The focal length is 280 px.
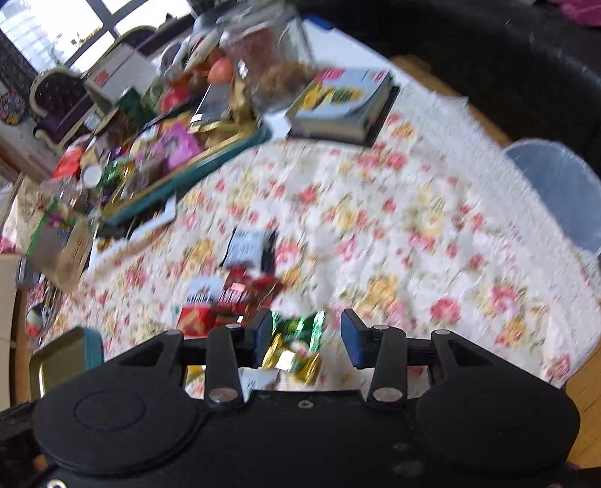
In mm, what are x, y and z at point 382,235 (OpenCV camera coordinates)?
(72, -11, 262)

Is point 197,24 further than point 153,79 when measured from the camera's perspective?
Yes

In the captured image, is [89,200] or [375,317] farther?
[89,200]

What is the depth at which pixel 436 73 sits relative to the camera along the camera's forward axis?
2.411ft

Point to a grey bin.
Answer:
(559, 188)

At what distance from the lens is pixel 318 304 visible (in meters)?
0.245

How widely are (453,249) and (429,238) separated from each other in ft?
0.086

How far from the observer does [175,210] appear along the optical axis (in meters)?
0.364

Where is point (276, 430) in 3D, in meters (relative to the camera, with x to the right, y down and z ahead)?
(-0.006, 0.036, 0.047)

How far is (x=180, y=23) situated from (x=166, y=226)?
2.141 m

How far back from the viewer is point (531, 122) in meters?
0.444

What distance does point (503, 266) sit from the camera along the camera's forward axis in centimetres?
20.9

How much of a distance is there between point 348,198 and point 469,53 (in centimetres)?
60.4

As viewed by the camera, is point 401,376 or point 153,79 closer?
point 401,376

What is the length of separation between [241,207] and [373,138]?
183mm

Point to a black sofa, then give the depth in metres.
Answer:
(488, 56), 0.434 metres

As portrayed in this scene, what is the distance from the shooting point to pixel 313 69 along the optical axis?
377 millimetres

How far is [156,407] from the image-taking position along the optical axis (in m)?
0.046

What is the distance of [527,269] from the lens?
197 millimetres
